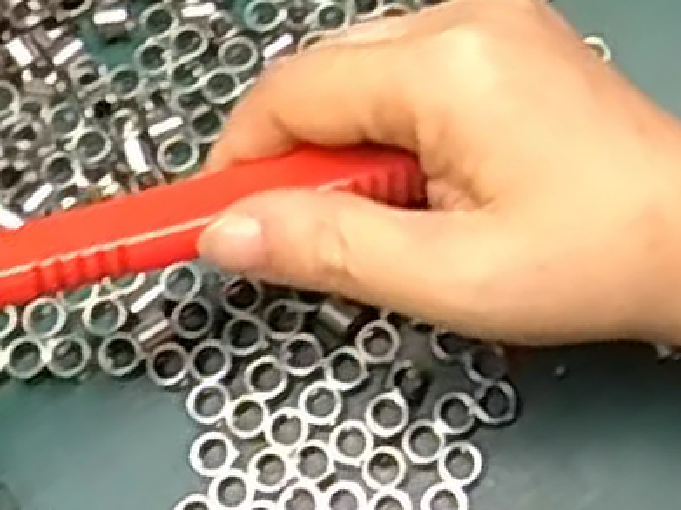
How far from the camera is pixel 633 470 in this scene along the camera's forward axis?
32.1 centimetres

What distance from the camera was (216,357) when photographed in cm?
32.8

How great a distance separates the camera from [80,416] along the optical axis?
1.090 feet

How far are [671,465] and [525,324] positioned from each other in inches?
3.65

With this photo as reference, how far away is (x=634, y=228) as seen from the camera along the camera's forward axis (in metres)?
0.248

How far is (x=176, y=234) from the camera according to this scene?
0.263 metres

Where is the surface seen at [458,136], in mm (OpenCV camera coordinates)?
(23, -22, 246)

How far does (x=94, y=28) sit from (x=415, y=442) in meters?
0.142

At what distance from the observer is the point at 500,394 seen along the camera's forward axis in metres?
0.322

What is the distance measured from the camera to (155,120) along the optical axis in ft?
1.143

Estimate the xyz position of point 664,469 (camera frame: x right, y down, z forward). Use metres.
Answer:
(0.079, 0.052, 0.320)

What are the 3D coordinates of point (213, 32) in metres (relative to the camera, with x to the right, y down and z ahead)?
(-0.034, -0.060, 0.356)

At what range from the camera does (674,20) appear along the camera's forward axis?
367 millimetres

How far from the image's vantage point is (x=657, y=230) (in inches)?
9.79
